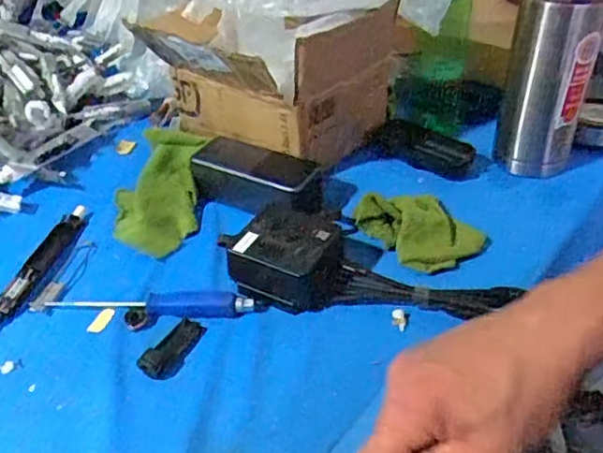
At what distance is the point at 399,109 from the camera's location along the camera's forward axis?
68.7 centimetres

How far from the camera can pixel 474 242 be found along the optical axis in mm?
550

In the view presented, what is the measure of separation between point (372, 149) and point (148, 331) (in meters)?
0.308

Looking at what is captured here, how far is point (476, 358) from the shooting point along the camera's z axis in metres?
0.290

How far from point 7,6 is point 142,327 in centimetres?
51.6

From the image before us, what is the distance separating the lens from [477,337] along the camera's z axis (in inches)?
11.94

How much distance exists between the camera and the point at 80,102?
0.768 m

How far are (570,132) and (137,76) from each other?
54.7 centimetres

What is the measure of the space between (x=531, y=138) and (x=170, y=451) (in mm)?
444

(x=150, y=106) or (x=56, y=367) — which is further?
(x=150, y=106)

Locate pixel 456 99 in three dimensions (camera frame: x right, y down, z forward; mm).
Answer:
(175, -144, 686)

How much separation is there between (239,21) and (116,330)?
0.332 meters

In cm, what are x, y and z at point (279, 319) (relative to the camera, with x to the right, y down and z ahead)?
(-1.8, 7.7, 49.8)

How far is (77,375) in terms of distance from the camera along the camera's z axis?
0.469m

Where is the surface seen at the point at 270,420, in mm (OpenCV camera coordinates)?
(-22, 138, 431)

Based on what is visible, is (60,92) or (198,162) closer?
(198,162)

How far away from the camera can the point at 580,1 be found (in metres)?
0.531

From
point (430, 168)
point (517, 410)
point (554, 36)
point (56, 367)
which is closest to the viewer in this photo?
point (517, 410)

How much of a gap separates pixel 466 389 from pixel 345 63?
1.294ft

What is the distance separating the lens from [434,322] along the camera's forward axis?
49.0 cm

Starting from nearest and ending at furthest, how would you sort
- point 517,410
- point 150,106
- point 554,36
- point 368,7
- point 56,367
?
point 517,410, point 56,367, point 554,36, point 368,7, point 150,106

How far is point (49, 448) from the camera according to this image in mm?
421

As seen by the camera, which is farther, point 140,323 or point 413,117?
point 413,117
